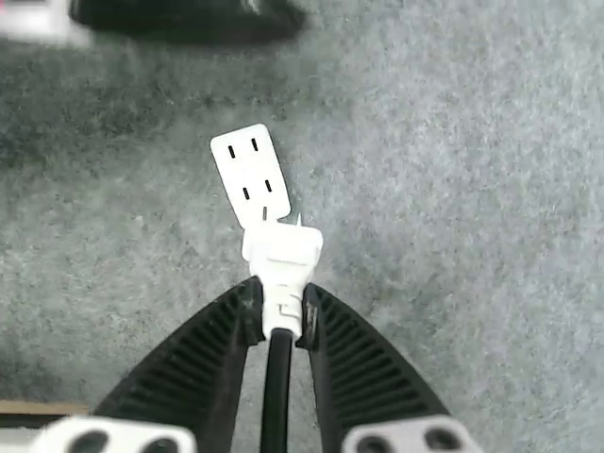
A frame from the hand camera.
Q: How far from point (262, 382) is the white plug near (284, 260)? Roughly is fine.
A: About 0.15 m
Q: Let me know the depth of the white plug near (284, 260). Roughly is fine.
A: About 0.13 m
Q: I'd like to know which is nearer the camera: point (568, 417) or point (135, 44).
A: Point (135, 44)
